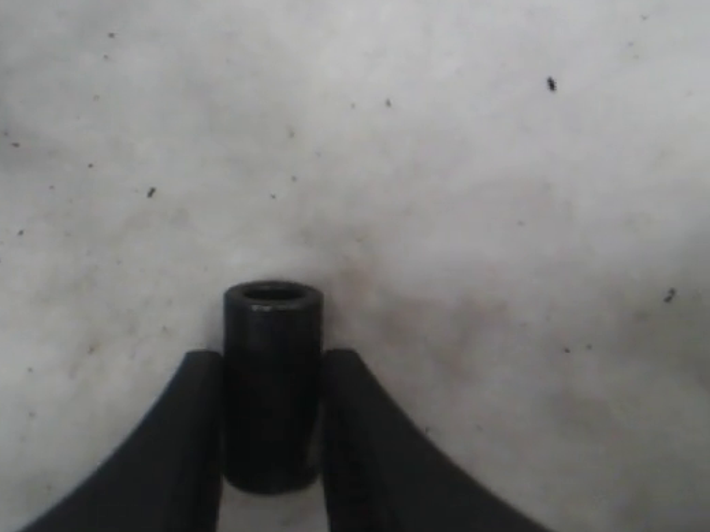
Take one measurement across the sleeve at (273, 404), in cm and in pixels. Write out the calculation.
Physical size ≈ 3.5 cm
Endpoints: (273, 281), (273, 493)
Size in pixels = 493 − 281 = 212 px
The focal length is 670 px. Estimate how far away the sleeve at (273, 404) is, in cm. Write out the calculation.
Distance = focal length × physical size ÷ size in pixels = 670 × 3.5 ÷ 212 = 11.1 cm
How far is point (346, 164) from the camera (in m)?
0.123
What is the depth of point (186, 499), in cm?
7.5
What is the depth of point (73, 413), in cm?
13.1
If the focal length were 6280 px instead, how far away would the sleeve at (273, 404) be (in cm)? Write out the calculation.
Distance = focal length × physical size ÷ size in pixels = 6280 × 3.5 ÷ 212 = 103.7 cm
